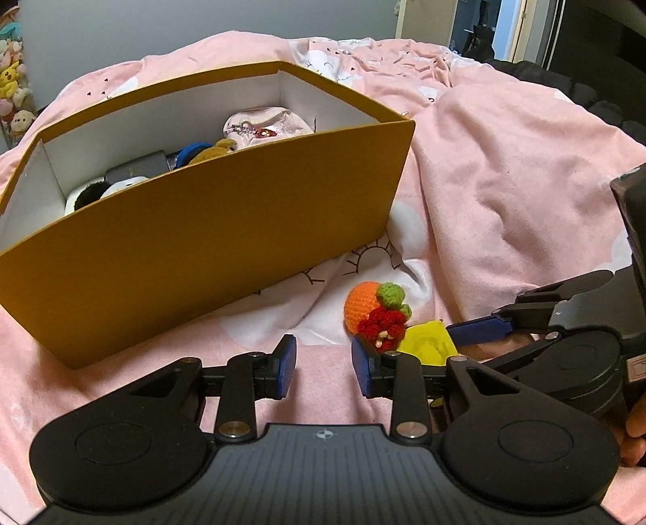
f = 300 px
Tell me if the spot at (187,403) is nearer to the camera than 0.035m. no
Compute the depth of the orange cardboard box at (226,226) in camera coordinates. 0.165m
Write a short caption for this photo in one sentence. Grippers reach toward a small colourful crocheted item beside an open box on a bed.
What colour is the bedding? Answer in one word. Pink
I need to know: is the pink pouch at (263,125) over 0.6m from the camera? no
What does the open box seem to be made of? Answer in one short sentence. It seems to be made of cardboard.
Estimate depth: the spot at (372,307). 0.198m
